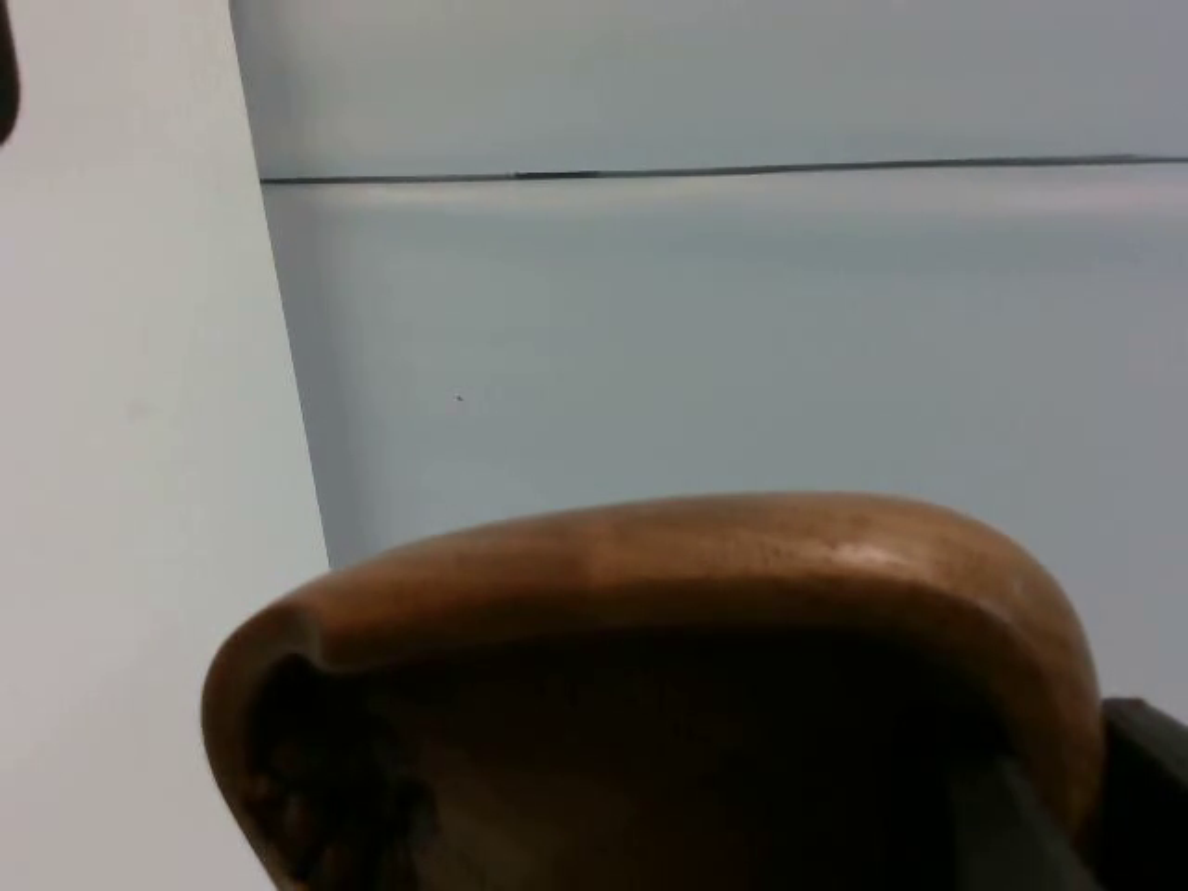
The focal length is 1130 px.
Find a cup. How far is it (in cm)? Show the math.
Pixel: (650, 671)
Edge pixels: (205, 692), (1099, 692)
Span in the image = 1099 - 205 = 894 px
True span ~ 9.6 cm
Depth = focal length * true span / span in the image = 1130 * 9.6 / 894 = 12.1 cm
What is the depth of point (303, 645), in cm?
12.2
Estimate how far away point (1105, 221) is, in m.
0.437
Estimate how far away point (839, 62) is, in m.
0.444
